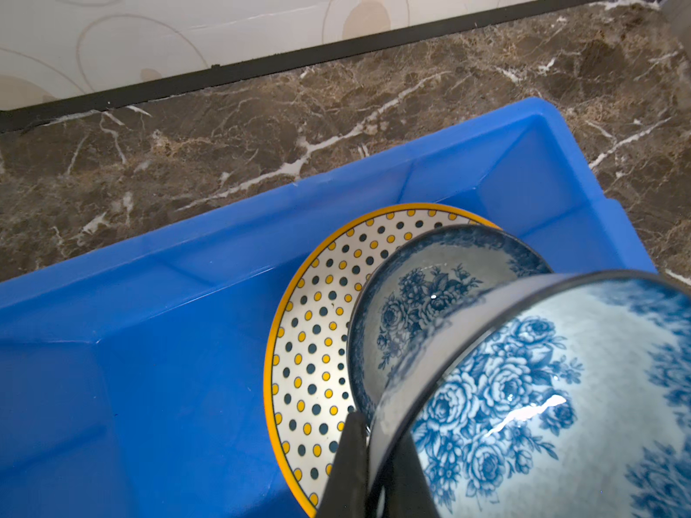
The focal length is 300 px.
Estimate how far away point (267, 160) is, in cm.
26.5
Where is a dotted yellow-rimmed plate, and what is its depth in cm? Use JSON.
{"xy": [308, 401], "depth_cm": 19.1}
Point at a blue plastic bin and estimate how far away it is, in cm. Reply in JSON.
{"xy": [113, 423], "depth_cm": 20.4}
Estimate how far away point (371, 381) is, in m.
0.13
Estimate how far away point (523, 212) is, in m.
0.24
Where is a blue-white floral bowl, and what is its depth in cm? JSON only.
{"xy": [463, 259], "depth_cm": 14.5}
